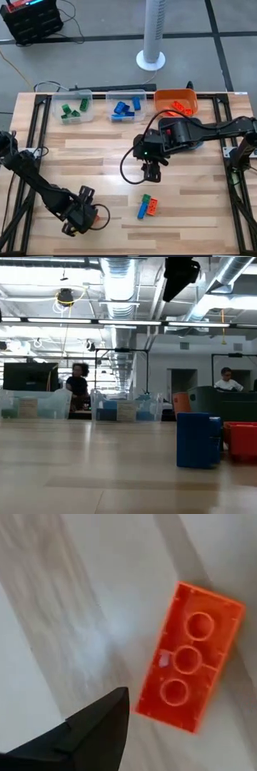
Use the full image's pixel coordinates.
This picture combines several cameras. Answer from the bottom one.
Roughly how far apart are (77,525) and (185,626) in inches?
3.13

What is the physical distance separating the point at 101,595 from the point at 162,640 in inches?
1.84

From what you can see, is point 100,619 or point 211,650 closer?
point 211,650

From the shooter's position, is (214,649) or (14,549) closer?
(214,649)

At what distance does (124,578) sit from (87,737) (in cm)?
9.6

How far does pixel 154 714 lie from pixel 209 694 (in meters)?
0.027

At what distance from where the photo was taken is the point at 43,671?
159mm

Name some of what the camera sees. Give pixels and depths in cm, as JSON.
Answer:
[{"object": "orange block", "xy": [189, 655], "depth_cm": 11.8}]

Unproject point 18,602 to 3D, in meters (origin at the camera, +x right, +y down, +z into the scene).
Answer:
(-0.059, -0.021, 0.158)

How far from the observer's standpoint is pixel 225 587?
5.24 inches

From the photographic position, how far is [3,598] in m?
0.160

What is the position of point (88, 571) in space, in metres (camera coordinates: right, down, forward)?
(-0.020, -0.037, 0.148)

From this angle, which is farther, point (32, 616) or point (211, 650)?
point (32, 616)

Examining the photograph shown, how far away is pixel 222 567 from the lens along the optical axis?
13.3 centimetres

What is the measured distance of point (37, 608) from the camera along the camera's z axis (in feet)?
0.512

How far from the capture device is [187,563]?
13.6 centimetres

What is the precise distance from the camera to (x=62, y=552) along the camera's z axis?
0.493ft

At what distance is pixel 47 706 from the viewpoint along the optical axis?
0.526 feet
